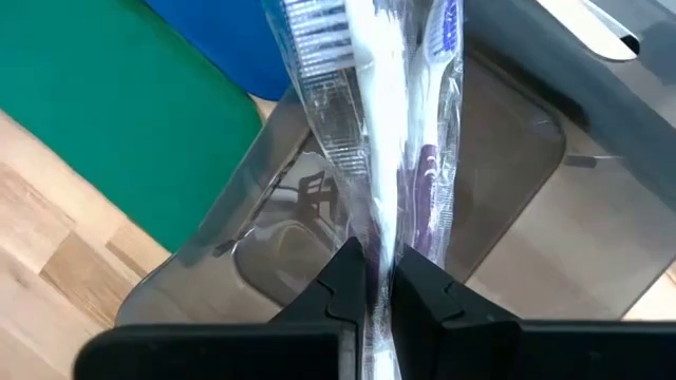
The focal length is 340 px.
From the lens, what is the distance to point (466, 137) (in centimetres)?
18.3

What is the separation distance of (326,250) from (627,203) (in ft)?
0.54

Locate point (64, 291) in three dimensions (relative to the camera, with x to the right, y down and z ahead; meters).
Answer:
(-0.174, 0.064, 0.210)

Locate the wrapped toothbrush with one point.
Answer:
(382, 228)

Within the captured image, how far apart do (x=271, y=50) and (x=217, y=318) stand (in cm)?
15.8

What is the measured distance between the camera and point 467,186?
0.609 ft

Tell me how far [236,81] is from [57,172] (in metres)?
0.12

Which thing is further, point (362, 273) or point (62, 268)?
point (62, 268)

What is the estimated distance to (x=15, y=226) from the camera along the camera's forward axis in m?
0.21

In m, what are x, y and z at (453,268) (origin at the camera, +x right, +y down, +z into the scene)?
(0.061, 0.044, 0.192)

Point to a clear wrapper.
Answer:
[369,126]

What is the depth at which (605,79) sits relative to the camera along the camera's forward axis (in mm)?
153

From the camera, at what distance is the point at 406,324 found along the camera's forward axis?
77 millimetres

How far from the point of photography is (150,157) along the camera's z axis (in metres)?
0.19

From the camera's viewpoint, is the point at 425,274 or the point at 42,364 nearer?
the point at 425,274

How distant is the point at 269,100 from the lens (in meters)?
0.19

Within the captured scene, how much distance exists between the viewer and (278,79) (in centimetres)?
18.3

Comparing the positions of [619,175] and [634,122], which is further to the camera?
[619,175]

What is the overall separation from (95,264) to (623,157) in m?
0.30

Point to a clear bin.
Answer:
(507,201)
